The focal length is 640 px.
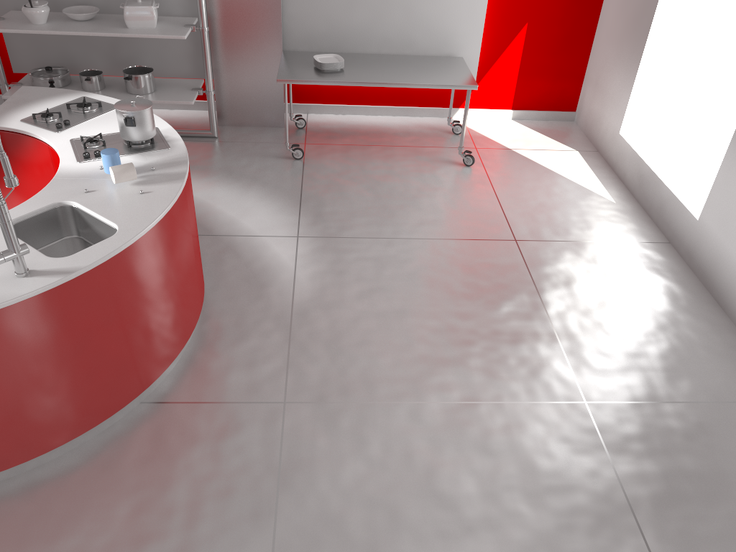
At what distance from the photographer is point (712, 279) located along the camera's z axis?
399 cm

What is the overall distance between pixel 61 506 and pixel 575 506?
213 cm

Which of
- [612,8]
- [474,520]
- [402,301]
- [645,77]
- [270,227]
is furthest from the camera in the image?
[612,8]

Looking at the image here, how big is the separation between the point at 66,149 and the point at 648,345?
3.29 meters

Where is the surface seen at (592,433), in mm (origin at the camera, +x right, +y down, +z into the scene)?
(1071, 749, 3038)

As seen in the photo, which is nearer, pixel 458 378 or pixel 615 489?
pixel 615 489

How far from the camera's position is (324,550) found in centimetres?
249

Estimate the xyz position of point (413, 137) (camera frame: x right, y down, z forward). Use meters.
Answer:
(0.41, -1.25, 5.74)

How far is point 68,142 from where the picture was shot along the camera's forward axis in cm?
331

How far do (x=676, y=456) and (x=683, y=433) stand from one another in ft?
0.54

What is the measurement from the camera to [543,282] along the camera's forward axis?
403 cm

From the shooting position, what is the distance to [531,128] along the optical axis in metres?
6.05

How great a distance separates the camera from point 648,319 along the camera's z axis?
12.4 ft

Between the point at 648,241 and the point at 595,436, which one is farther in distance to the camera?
the point at 648,241

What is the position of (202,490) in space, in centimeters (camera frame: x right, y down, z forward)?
(-70, 90, 268)

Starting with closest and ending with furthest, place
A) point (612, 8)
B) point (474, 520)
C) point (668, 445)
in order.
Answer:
point (474, 520) < point (668, 445) < point (612, 8)

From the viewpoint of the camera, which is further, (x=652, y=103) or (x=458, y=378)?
(x=652, y=103)

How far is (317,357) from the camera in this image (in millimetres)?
3366

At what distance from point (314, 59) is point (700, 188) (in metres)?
3.04

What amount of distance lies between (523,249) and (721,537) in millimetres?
2156

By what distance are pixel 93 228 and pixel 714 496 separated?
297cm

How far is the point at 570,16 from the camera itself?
568 centimetres

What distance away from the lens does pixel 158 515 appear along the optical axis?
2.57m
